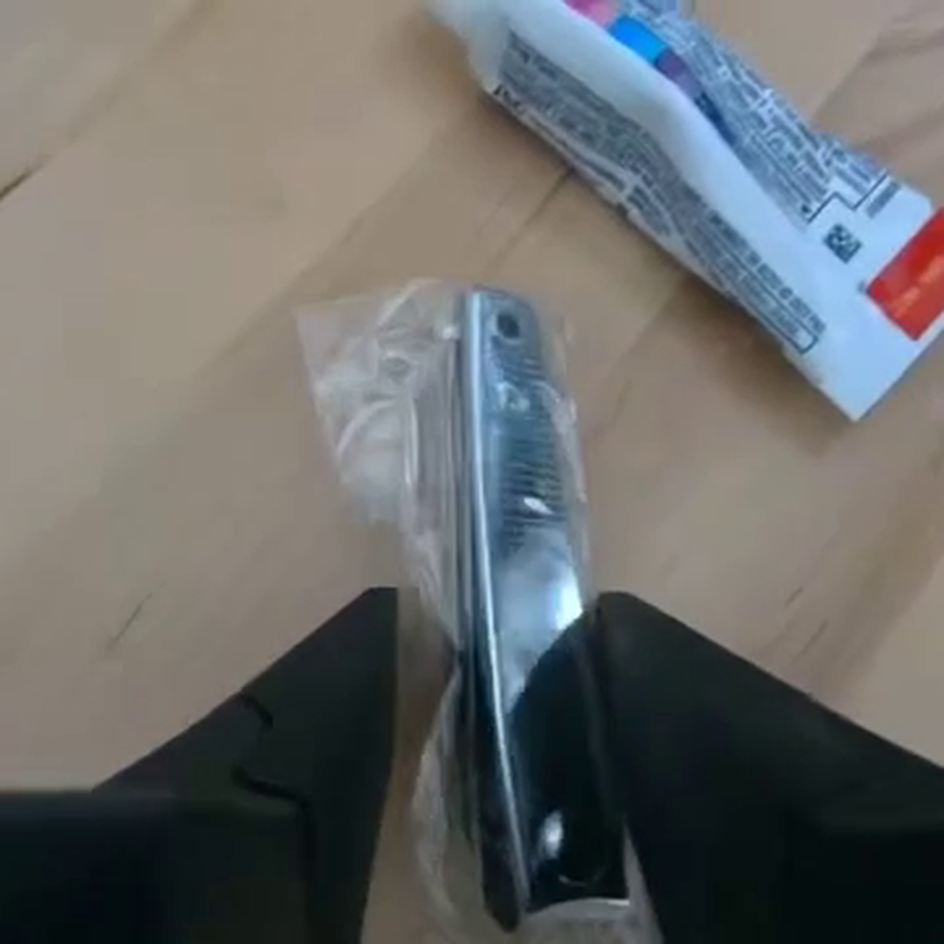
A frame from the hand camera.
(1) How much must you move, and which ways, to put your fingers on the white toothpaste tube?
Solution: To get to the white toothpaste tube: 27mm to the right, 54mm up and 20mm forward.
